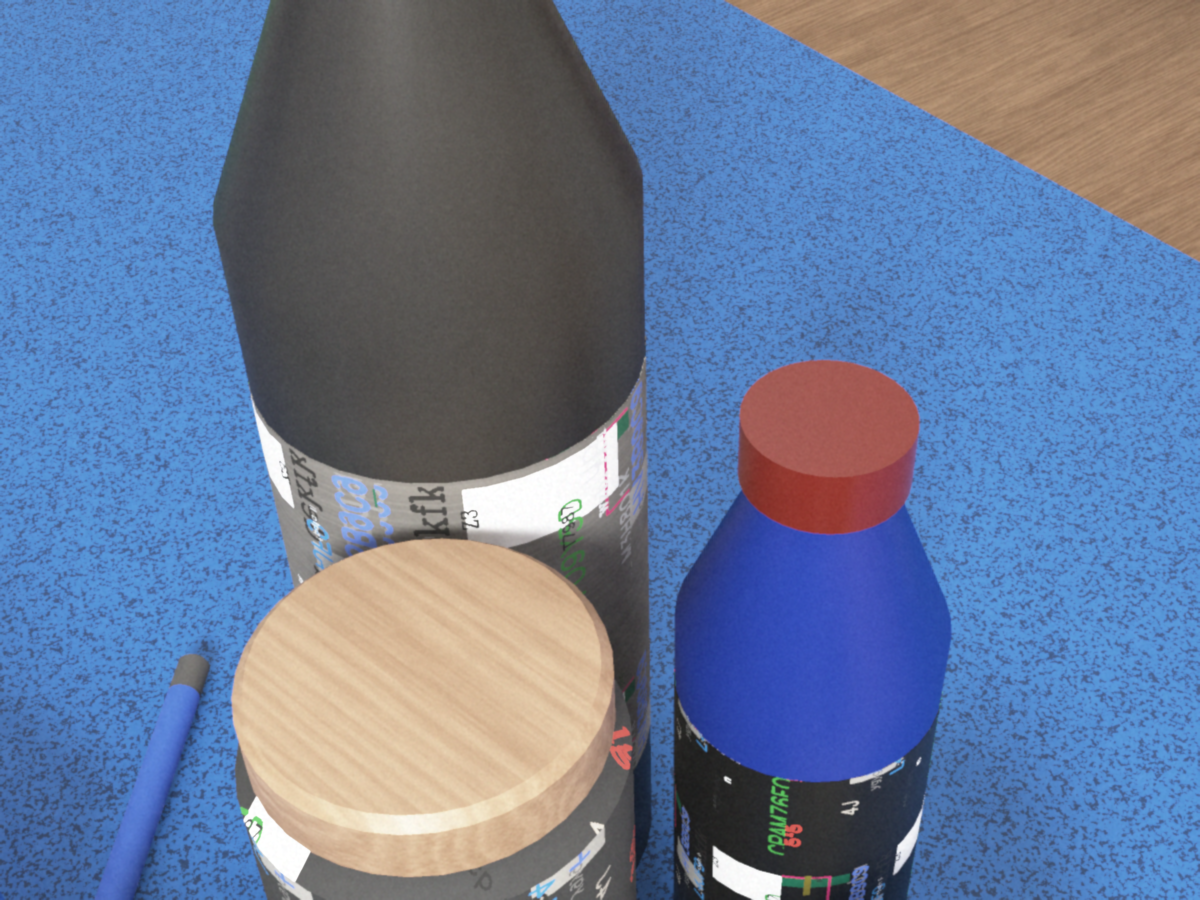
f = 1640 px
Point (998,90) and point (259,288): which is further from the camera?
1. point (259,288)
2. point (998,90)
2. point (998,90)
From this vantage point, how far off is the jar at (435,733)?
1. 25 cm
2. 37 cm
1. 25 cm
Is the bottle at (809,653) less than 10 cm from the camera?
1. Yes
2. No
2. No
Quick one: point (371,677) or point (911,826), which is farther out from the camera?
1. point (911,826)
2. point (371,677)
1. point (911,826)
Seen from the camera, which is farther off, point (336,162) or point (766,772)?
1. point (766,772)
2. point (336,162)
1. point (766,772)
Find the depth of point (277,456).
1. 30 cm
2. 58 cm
1. 30 cm
